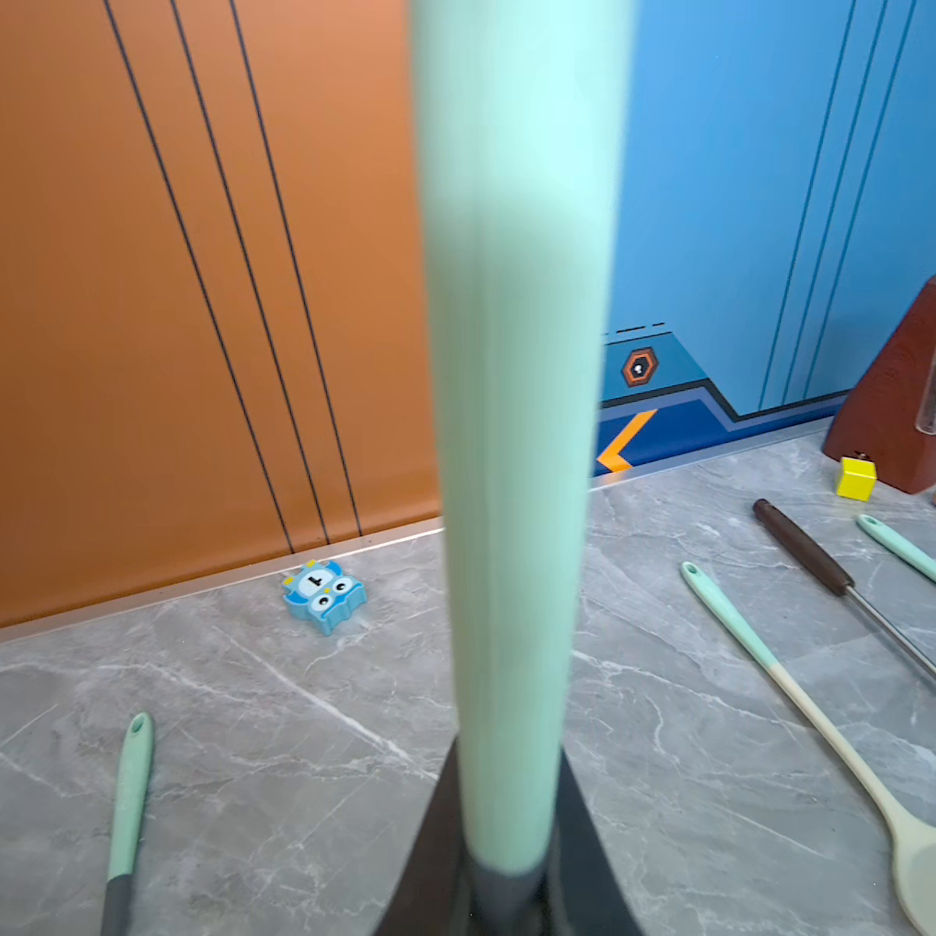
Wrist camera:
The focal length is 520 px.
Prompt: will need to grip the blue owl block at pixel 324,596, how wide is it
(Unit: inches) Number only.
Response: 2.6

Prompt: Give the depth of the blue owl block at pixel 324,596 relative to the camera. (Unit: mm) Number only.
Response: 465

